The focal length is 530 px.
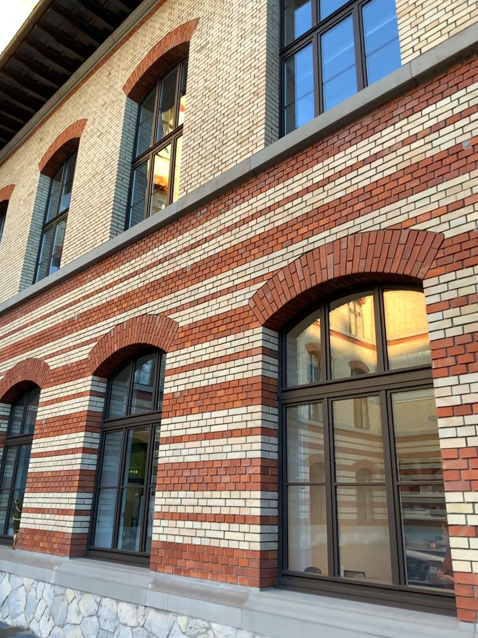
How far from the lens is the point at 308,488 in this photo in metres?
4.67

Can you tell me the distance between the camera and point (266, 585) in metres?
4.43

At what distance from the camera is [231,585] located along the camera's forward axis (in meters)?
4.53

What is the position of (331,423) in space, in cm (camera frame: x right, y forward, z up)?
(83, 473, -100)

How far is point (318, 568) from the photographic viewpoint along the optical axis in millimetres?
4355

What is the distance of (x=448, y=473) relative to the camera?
3.56 metres

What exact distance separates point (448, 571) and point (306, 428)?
1.71m

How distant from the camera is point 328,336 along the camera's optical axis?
16.1ft

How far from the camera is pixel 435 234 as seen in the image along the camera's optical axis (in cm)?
413

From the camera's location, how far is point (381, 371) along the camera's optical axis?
174 inches

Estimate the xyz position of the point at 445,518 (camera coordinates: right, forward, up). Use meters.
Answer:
(1.38, 3.52, -1.37)

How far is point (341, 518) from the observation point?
14.6 feet

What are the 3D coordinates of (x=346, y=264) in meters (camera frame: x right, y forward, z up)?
(0.97, 4.72, 0.43)

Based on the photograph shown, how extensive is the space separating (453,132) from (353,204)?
1.00 meters

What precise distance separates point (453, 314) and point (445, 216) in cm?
81
